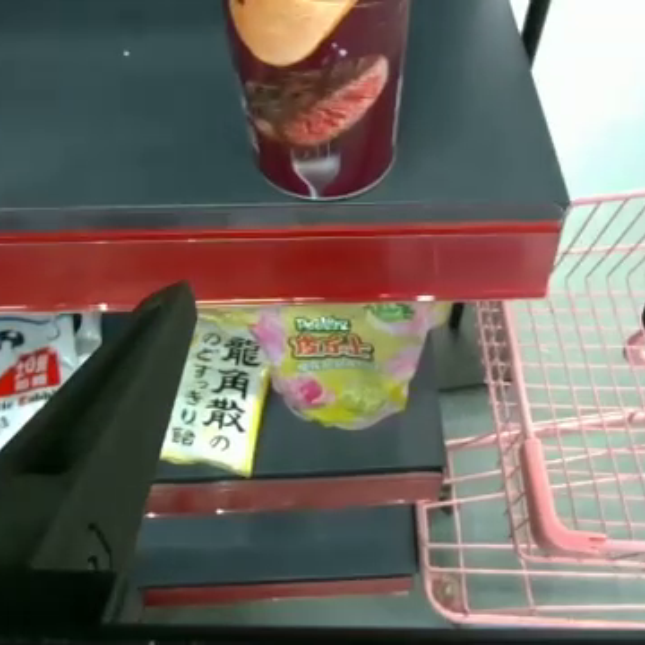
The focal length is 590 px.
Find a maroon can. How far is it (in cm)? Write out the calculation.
Pixel: (319, 90)
Edges: (244, 100), (398, 100)
Size in pixels = 398 - 244 = 154 px
Real size ≈ 5.9 cm
Distance from the camera = focal length × real size / size in pixels = 590 × 5.9 / 154 = 22.6 cm
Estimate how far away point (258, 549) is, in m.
0.96
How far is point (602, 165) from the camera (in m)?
1.68
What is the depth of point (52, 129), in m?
0.28
